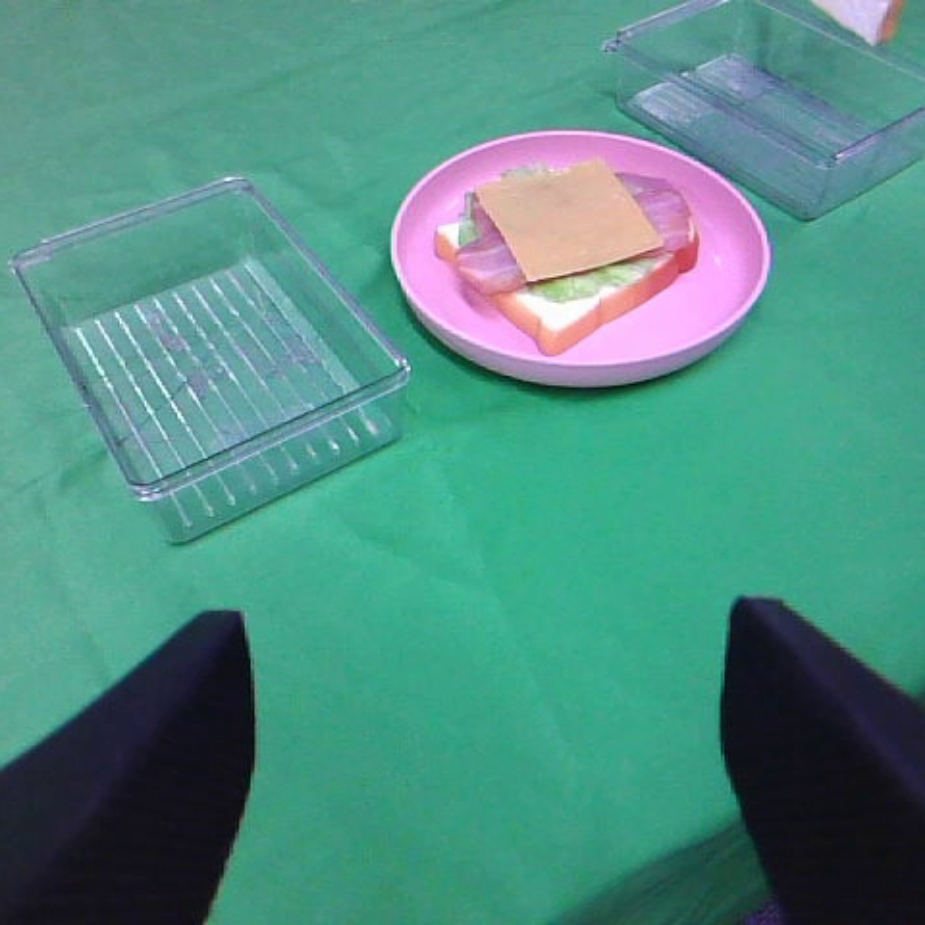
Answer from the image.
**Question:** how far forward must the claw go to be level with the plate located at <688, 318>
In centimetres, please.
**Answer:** About 40.9 cm

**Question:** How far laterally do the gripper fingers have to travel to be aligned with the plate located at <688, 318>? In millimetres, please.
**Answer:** 121 mm to the right

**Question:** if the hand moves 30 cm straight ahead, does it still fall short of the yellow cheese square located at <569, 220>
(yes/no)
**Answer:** Yes

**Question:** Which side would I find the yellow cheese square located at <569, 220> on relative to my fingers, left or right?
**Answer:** Right

